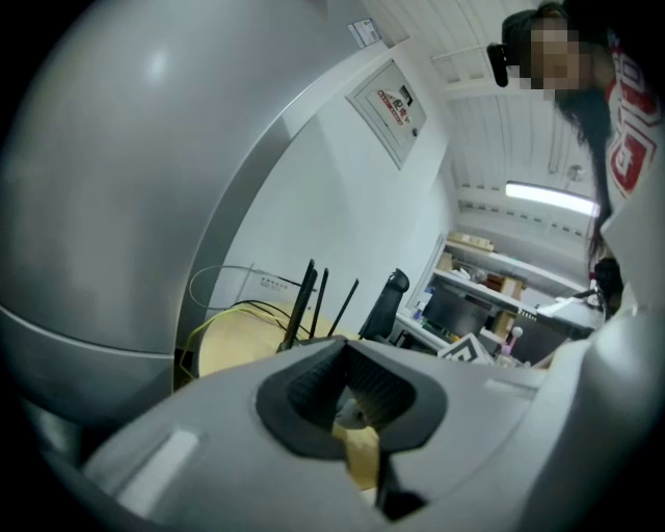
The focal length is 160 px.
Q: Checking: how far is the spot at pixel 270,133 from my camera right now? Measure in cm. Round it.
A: 48
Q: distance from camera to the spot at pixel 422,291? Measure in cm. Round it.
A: 174
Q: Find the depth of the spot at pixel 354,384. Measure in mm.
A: 90
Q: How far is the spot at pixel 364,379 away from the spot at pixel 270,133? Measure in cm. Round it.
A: 74
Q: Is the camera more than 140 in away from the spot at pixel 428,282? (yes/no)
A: No
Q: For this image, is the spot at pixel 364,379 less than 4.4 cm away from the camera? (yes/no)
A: No
